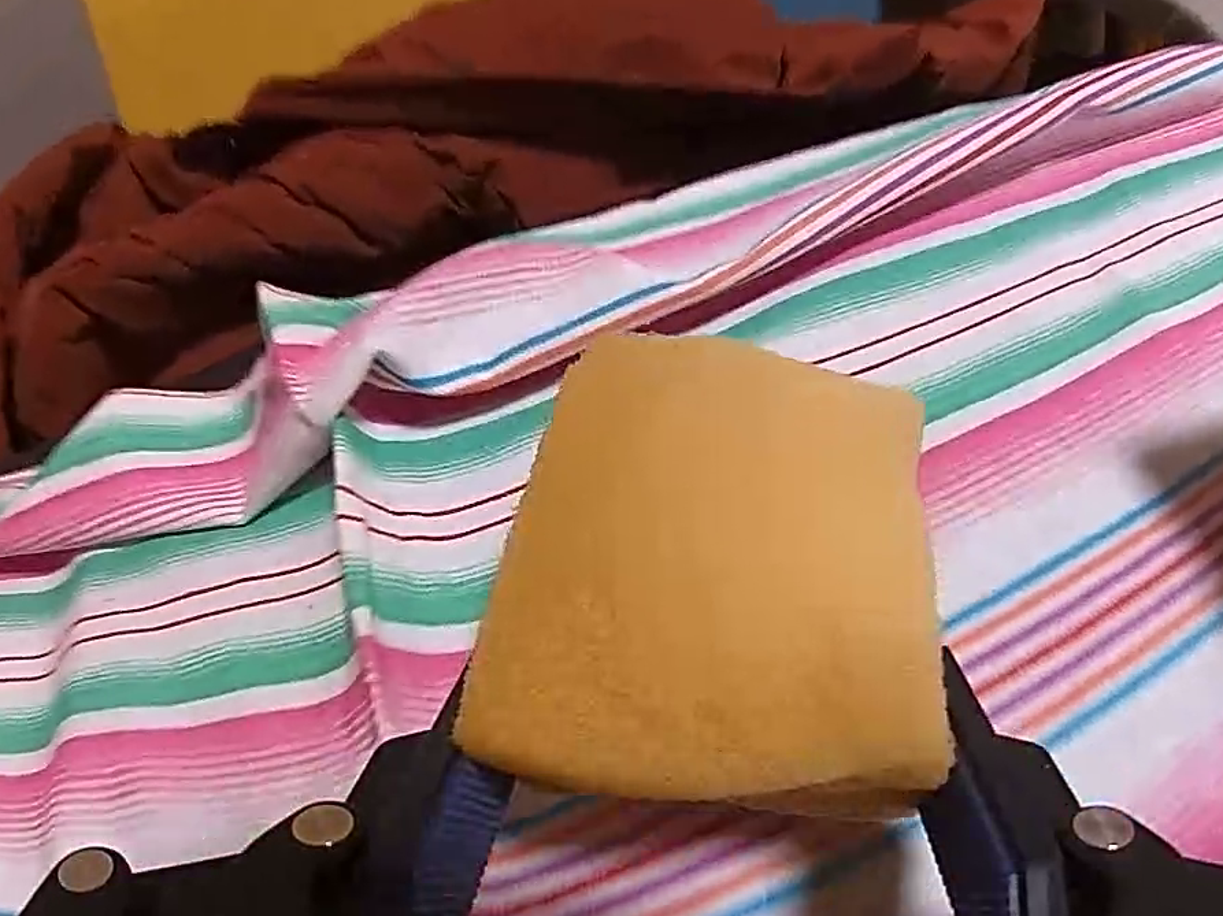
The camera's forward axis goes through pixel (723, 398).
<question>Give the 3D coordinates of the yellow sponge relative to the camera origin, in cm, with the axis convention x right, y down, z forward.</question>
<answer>(0.0, 2.0, 9.2)</answer>
